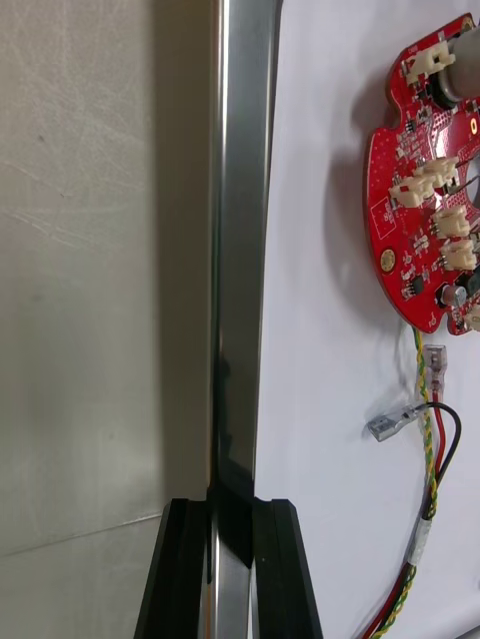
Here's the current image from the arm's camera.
Q: What is the distance between the camera and the round red circuit board at (425,211) in mm?
A: Approx. 115 millimetres
Q: If I drew a straight line from the round red circuit board at (425,211) to the spot at pixel (50,133), how long would it be in mm?
A: Approx. 102 millimetres
Q: What's the camera depth reading for the spot at pixel (465,116) in mm?
A: Approx. 116 millimetres
Q: Determine the distance from the spot at pixel (173,247) to the spot at pixel (33,43). In mm, please.
A: Approx. 52 millimetres
Q: Which one is less deep in the scene, the spot at pixel (33,43) or the spot at pixel (125,440)?
A: The spot at pixel (33,43)
Q: What depth would a depth sensor at the camera report for the spot at pixel (86,266) in mm?
A: Approx. 98 millimetres
Q: How far does the spot at pixel (173,247) lie from the point of view of this shot in mm?
A: Approx. 105 millimetres
